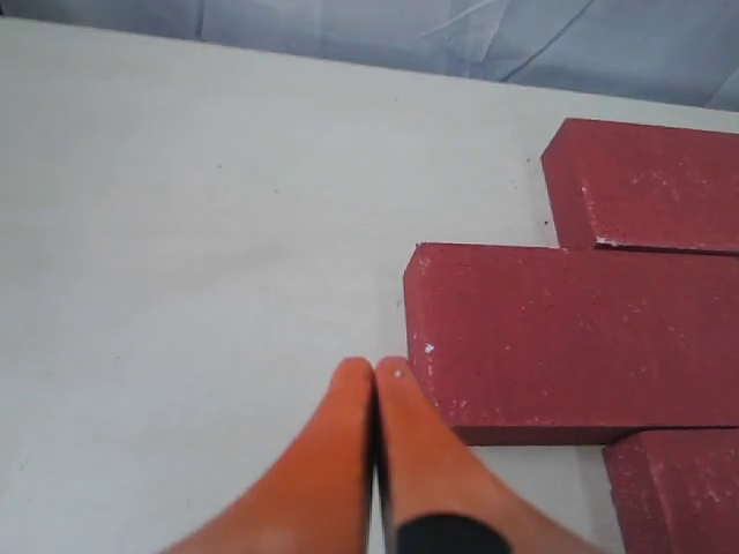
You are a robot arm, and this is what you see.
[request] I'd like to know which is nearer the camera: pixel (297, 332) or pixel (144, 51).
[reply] pixel (297, 332)
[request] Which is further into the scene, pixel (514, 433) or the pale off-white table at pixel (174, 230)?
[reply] pale off-white table at pixel (174, 230)
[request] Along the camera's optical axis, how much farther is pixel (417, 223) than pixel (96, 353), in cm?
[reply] 9.5
